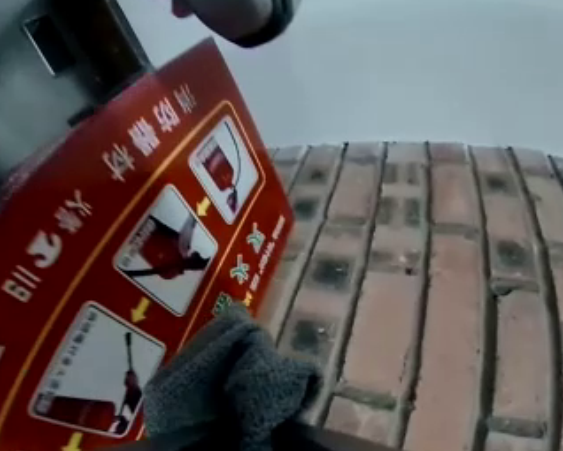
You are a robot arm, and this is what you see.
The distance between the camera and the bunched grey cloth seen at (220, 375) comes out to 98 mm.
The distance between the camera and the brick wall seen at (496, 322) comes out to 181 mm.
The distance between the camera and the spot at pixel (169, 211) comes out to 154 mm.
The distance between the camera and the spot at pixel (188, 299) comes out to 163 mm.
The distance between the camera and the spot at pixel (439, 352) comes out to 179 mm.
